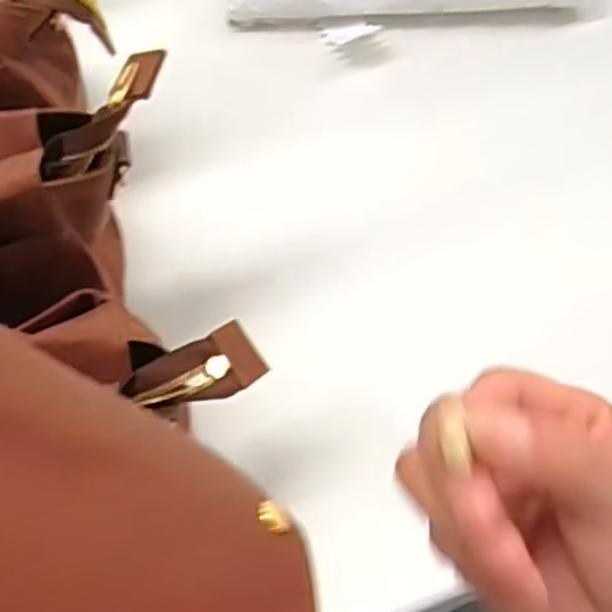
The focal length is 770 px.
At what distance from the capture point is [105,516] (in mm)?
148

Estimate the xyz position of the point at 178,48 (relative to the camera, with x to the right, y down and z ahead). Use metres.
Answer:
(-0.102, -0.206, 0.618)

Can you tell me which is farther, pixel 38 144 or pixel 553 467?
pixel 38 144

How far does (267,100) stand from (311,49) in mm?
54

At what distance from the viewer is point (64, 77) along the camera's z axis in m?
0.50

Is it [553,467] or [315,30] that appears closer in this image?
[553,467]

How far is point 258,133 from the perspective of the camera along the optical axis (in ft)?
2.04

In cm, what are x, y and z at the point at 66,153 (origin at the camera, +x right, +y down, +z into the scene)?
(-12.1, -7.7, 38.6)

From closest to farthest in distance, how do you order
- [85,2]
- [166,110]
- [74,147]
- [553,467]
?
[553,467], [74,147], [85,2], [166,110]

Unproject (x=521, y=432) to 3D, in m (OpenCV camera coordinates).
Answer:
(0.061, 0.036, 0.220)

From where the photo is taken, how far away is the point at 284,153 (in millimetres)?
623

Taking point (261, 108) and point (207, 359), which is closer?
point (207, 359)

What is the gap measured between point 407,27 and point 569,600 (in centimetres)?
49.7

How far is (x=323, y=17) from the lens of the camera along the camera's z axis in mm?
616

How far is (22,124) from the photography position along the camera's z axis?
0.39 meters

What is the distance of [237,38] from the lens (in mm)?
625

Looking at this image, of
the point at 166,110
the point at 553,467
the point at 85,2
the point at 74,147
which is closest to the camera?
the point at 553,467

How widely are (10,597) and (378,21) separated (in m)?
0.58

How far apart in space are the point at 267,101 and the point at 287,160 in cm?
4.9

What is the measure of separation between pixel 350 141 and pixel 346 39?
0.262 feet

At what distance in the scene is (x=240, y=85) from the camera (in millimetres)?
617

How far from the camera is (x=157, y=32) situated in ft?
2.04

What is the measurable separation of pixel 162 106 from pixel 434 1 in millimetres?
230
